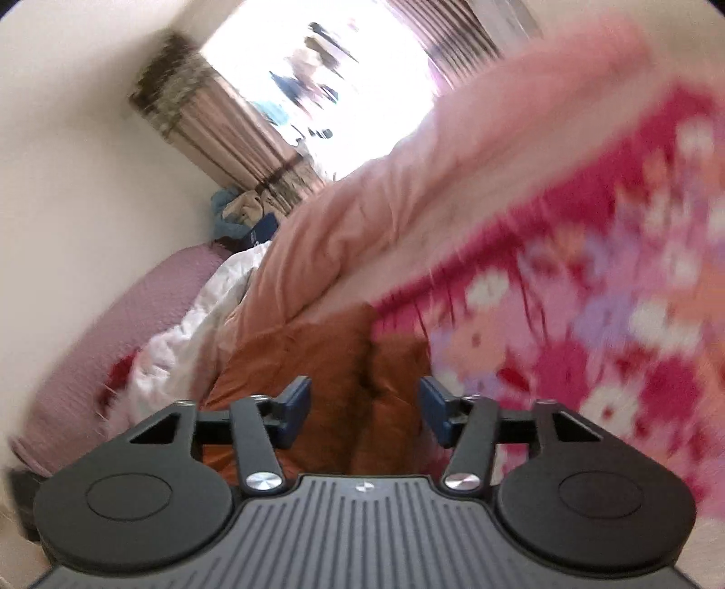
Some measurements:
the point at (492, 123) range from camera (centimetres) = 56.5
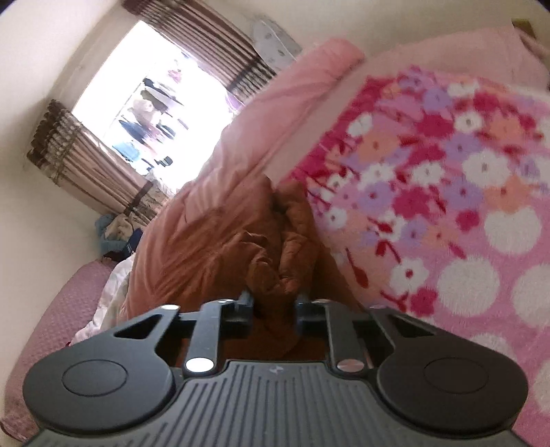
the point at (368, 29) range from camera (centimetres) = 106.5
